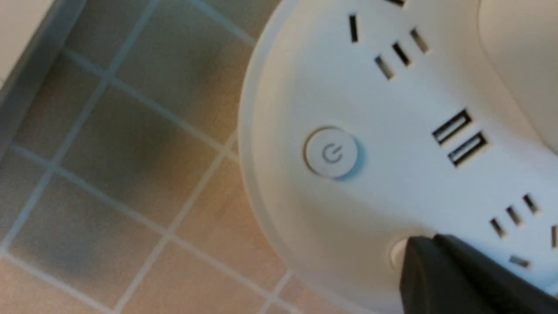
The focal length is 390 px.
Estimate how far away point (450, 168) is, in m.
0.117
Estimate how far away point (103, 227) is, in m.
0.145
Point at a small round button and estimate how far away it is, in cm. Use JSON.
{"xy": [396, 253], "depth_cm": 12.1}
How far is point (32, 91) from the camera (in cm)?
13.4
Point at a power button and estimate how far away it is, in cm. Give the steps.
Location: (331, 152)
Edges: (307, 143), (356, 163)
Size in pixels = sqrt((356 - 307)^2 + (163 - 143)^2) = 53 px
Physical size: about 1.5 cm
Depth = focal length * physical size / size in pixels = 390 * 1.5 / 53 = 11.0 cm
